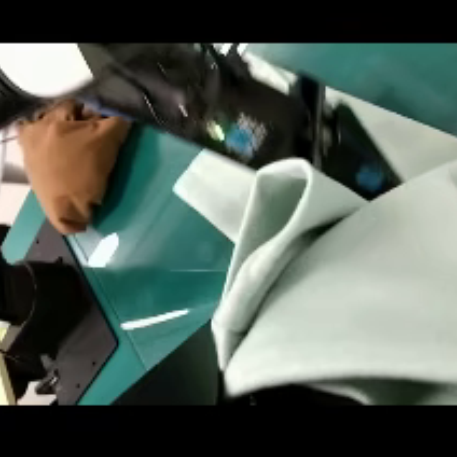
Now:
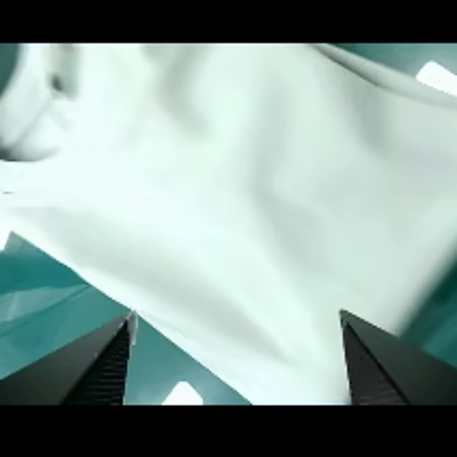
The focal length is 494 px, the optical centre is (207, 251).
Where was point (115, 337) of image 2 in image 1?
on the gripper
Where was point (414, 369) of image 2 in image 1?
on the gripper
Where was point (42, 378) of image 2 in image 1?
on the gripper
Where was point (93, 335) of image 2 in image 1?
on the gripper
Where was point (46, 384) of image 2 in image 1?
on the gripper
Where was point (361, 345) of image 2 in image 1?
on the gripper
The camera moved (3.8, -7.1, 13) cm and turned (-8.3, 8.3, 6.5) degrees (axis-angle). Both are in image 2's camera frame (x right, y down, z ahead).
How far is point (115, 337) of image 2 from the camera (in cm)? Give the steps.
Same point in image 1: it moves with the camera, so can't triangulate
Depth ~ 14.9 cm
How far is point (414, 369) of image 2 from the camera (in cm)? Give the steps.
Same point in image 1: it moves with the camera, so can't triangulate
Depth ~ 11.7 cm
